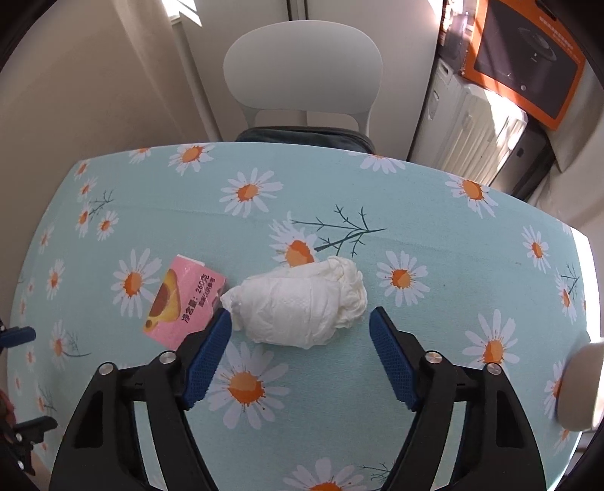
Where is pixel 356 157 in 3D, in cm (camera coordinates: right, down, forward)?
(5.7, -9.0, 20.3)

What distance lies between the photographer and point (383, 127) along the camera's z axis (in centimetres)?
89.3

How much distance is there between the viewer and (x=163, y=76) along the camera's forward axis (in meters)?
0.536

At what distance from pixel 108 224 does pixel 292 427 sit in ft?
0.894

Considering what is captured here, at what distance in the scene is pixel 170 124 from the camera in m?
0.585

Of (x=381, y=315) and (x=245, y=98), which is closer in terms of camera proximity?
(x=381, y=315)

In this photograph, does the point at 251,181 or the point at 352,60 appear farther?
the point at 352,60

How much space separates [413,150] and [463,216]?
962mm

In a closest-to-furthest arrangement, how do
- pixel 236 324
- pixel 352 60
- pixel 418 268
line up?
pixel 236 324 < pixel 418 268 < pixel 352 60

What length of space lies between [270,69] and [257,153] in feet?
1.373

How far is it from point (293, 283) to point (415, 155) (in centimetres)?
106.4

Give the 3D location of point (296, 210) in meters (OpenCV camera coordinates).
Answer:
(0.000, -0.033, 0.182)

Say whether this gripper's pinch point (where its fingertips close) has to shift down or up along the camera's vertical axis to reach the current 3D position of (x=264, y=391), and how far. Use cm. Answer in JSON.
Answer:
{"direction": "down", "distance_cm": 5.2}

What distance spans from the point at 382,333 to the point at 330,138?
2.020 ft

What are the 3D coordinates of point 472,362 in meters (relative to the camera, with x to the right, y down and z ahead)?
(0.127, 0.079, 0.117)

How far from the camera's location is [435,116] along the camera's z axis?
2.095 feet

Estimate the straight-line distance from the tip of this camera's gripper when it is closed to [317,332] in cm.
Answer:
2.1

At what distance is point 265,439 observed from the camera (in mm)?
112

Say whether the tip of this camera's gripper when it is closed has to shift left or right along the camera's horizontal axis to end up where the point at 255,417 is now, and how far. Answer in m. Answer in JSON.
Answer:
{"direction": "left", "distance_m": 0.028}

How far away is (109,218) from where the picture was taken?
207 mm

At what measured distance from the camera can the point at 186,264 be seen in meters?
0.145

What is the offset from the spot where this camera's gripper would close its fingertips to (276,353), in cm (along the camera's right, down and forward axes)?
(-1.4, 2.8, 0.9)

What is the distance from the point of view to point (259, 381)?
131mm

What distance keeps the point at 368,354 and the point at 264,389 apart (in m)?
0.070

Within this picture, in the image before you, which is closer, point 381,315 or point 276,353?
point 381,315

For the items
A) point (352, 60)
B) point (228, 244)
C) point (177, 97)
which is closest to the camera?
point (228, 244)

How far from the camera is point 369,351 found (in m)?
0.133
